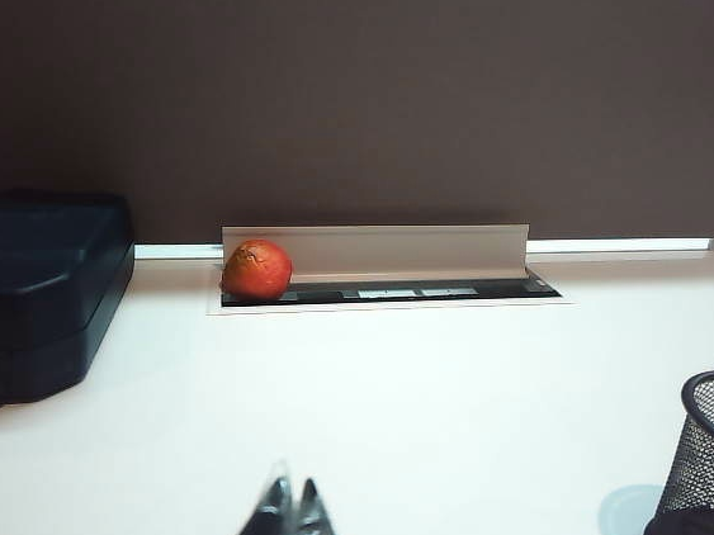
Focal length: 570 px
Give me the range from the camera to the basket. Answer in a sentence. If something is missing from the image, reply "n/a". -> It's about 284 millimeters away.
